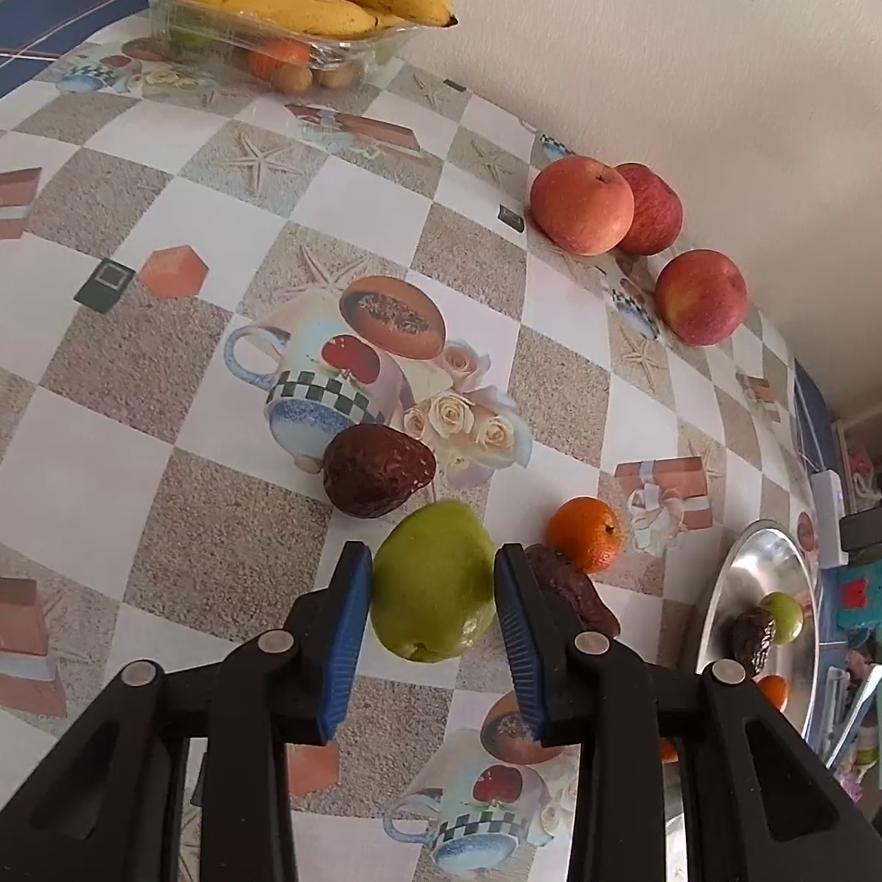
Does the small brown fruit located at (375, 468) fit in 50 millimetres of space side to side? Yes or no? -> yes
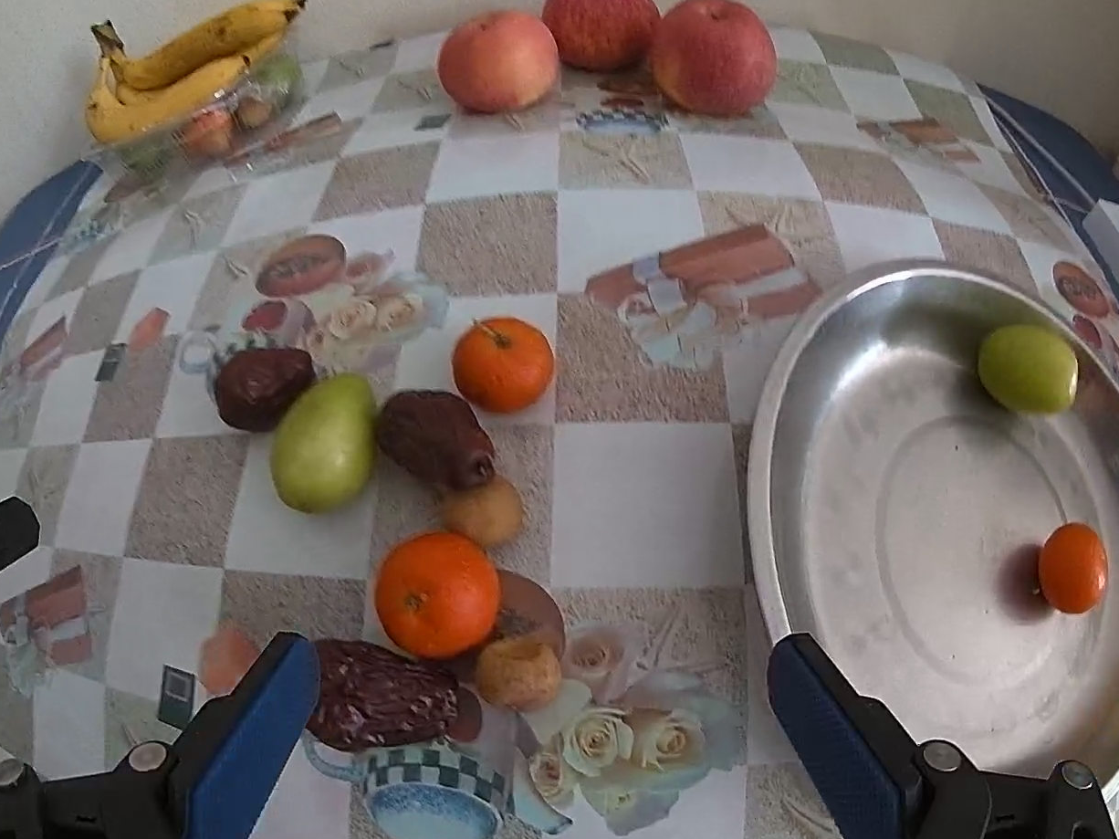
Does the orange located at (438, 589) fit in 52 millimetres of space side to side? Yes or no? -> yes
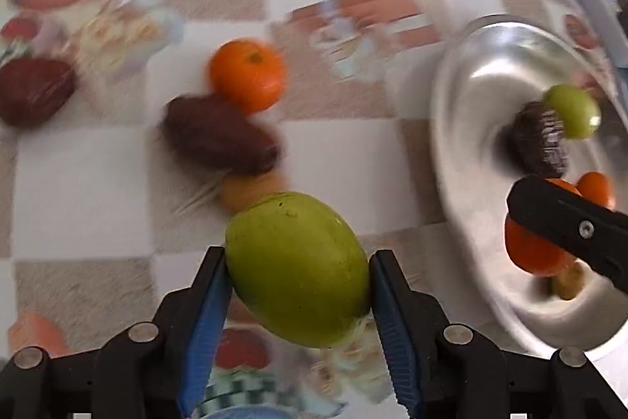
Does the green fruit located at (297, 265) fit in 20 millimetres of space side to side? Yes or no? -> no
